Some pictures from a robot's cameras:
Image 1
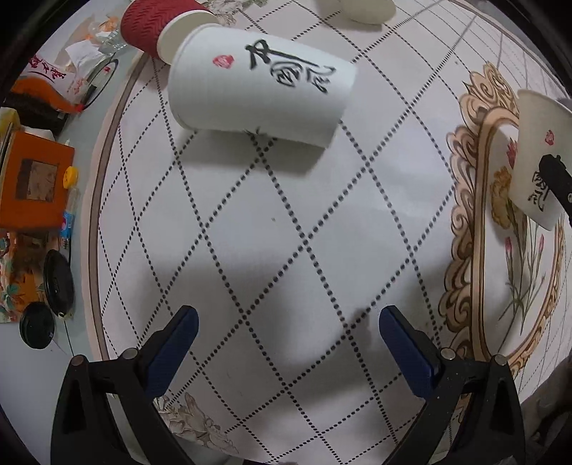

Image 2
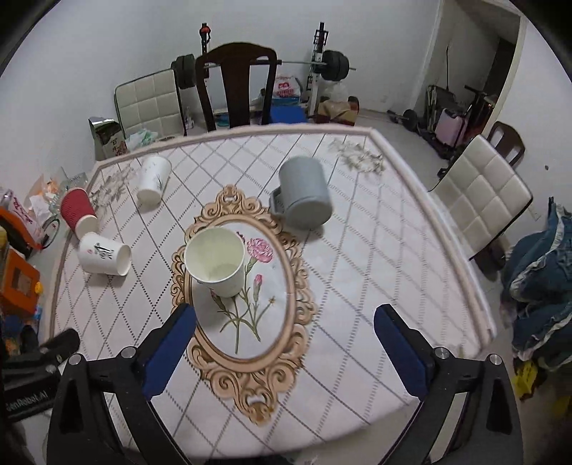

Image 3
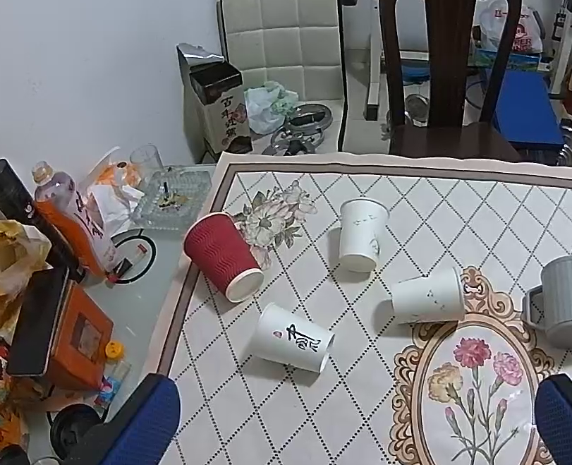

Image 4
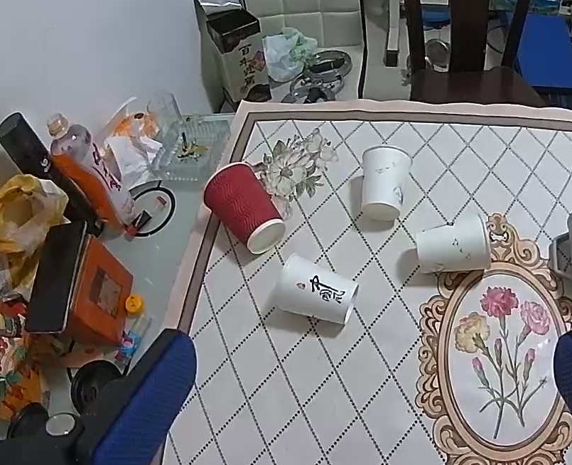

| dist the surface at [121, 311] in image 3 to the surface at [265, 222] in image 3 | 10.8 in |
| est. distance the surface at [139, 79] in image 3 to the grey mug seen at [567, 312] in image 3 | 38.7 in |
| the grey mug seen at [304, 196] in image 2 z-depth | 12.5 in |
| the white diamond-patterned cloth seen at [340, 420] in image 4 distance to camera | 18.5 in |
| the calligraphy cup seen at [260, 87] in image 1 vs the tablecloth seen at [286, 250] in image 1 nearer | The calligraphy cup |
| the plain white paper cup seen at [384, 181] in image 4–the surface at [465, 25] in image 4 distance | 33.4 in |
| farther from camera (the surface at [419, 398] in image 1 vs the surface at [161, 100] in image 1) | The surface at [161, 100] in image 1 |
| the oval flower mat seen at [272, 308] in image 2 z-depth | 11.9 in |
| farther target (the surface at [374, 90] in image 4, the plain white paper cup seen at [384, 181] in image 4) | The surface at [374, 90] in image 4 |
